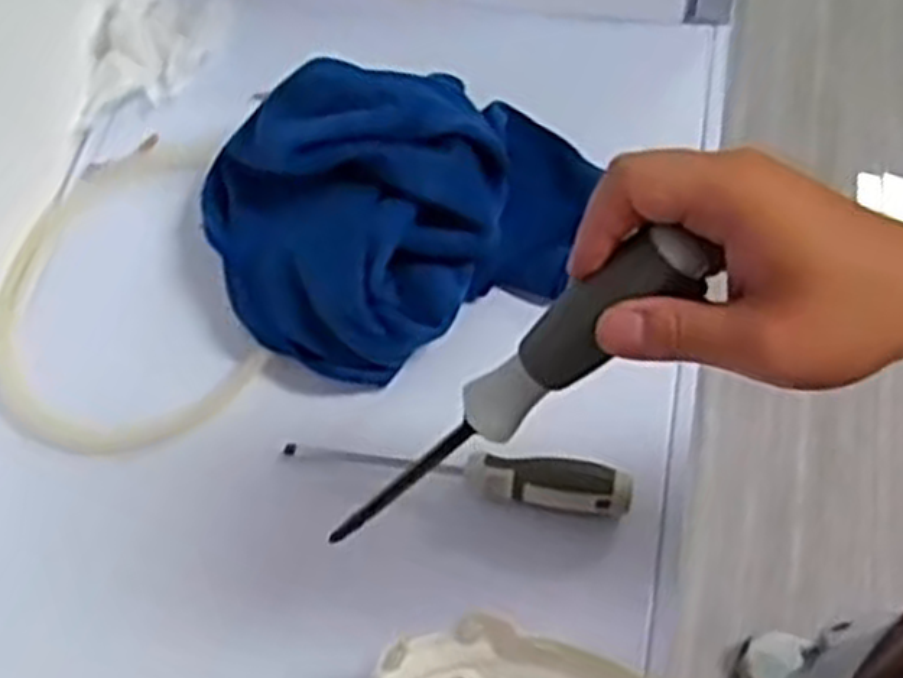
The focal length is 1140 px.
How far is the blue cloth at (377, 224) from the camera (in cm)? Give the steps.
Opposite edges: (199, 191), (592, 191)
Actual size across the line of sight ≈ 22.7 cm
Apparent size = 592 - 199 = 393 px
Depth = focal length * actual size / apparent size = 1140 * 22.7 / 393 = 65.8 cm
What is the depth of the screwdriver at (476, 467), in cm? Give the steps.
Opposite edges: (282, 454), (634, 493)
Actual size across the line of sight ≈ 18.9 cm
Apparent size = sqrt((634 - 282)^2 + (493 - 454)^2) = 354 px
Depth = focal length * actual size / apparent size = 1140 * 18.9 / 354 = 60.9 cm
